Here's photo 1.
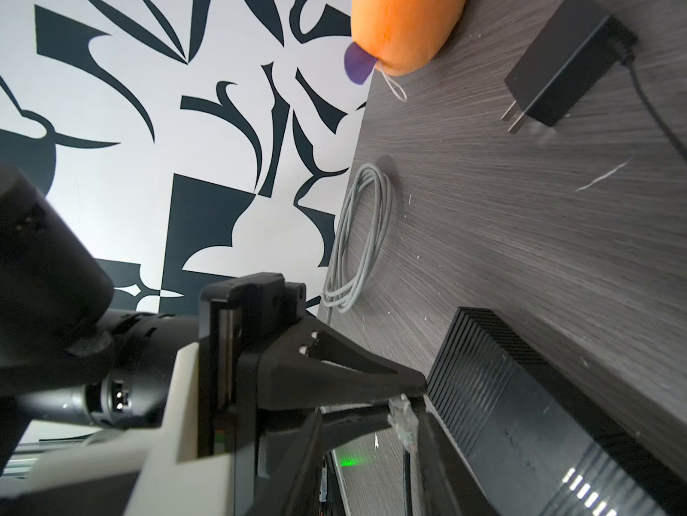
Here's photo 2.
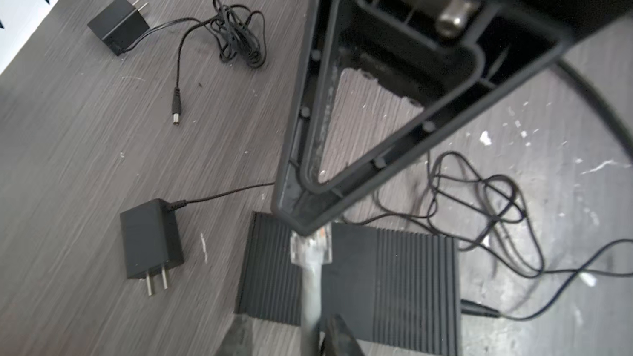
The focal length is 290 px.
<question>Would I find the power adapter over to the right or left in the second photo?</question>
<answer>left</answer>
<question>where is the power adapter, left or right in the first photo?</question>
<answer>right</answer>
